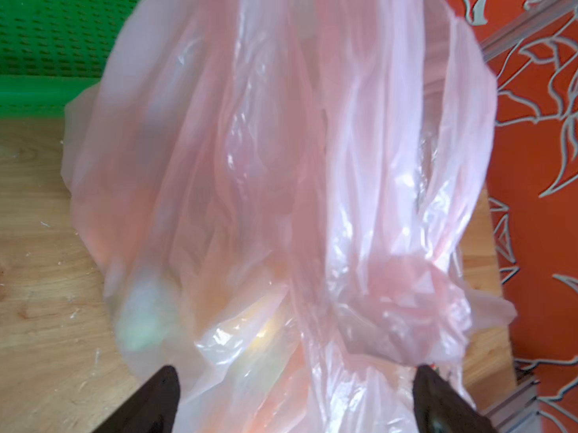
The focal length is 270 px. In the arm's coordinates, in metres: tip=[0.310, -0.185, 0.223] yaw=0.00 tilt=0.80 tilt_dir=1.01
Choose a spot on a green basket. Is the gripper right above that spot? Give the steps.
Green basket: pixel (4, 58)
Going straight down, the gripper lands at: (192, 316)
Error right in the image ≈ -0.166 m
Error up in the image ≈ 0.205 m
Image right, in the arm's axes = (cos(yaw), sin(yaw)) = (cos(0.00), sin(0.00)) = (1.000, 0.000)
Image up, in the arm's axes = (-sin(yaw), cos(yaw)) = (0.000, 1.000)
Move = error right · image right + error up · image up = -0.166 · (1.000, 0.000) + 0.205 · (0.000, 1.000) = (-0.166, 0.205) m
New position = tip + move = (0.310, -0.185) + (-0.166, 0.205) = (0.144, 0.020) m
Distance to move = √((-0.166)² + 0.205²) = 0.264 m
Lined up (within 0.02 m)? 0.264 ≥ 0.02, so no
